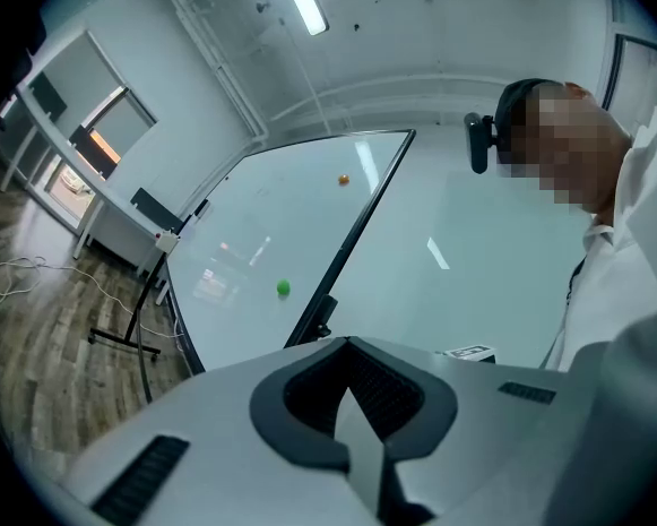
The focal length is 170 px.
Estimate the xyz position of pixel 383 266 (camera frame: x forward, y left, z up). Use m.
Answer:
(0.927, -0.311, -0.020)

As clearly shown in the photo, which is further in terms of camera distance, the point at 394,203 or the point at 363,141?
the point at 394,203

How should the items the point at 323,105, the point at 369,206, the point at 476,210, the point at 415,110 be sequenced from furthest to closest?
the point at 323,105 → the point at 415,110 → the point at 476,210 → the point at 369,206

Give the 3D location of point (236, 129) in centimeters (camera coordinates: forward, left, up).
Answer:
(223.1, 157.5, 220.8)

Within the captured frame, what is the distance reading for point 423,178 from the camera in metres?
1.11

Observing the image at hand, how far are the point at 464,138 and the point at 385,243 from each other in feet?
5.04

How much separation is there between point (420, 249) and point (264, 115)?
3151 millimetres

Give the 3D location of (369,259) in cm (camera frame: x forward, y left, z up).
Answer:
(98.8, -24.0, 2.0)

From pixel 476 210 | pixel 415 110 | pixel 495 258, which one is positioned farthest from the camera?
pixel 415 110

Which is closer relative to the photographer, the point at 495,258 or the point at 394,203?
the point at 495,258

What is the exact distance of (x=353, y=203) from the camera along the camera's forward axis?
1.243ft

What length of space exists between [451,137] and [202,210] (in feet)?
7.45

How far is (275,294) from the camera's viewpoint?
349 millimetres

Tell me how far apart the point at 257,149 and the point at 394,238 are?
301.3 centimetres

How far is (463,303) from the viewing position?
655 millimetres

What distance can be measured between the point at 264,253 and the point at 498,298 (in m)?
0.99

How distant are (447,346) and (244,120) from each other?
3.70 m

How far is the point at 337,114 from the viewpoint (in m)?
1.94

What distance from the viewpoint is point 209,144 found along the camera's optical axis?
204.4 centimetres

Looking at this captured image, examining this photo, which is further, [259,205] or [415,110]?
[415,110]

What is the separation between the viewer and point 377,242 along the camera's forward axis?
1.02 metres

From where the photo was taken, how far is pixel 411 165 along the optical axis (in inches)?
48.78

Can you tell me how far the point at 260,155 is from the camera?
3.056 ft
